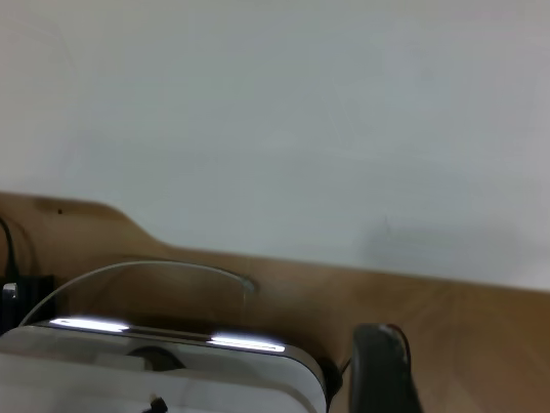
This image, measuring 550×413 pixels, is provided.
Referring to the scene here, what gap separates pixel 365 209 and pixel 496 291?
0.339 ft

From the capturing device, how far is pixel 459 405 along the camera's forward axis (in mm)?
437

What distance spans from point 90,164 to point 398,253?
0.730 feet

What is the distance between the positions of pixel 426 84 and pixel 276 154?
0.11m

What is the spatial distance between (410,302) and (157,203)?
189 mm

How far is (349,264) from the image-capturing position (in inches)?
16.69

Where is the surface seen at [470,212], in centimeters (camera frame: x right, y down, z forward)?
(12.8, 0.4, 41.6)

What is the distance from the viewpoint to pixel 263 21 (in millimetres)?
427

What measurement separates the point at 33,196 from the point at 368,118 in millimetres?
246

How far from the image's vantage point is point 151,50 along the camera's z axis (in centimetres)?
43.4

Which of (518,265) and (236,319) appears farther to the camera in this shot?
(236,319)

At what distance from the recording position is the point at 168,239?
1.421ft

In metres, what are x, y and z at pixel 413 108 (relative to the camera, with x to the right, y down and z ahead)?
(0.092, -0.065, 0.419)

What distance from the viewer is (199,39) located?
0.43 metres

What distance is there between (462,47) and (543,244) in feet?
0.45

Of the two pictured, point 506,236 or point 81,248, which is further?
point 81,248

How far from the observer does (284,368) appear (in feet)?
1.36

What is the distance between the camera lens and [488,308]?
1.417 feet

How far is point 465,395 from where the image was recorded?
0.44 meters

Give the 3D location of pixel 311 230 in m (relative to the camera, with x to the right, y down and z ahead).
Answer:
(0.025, 0.016, 0.424)
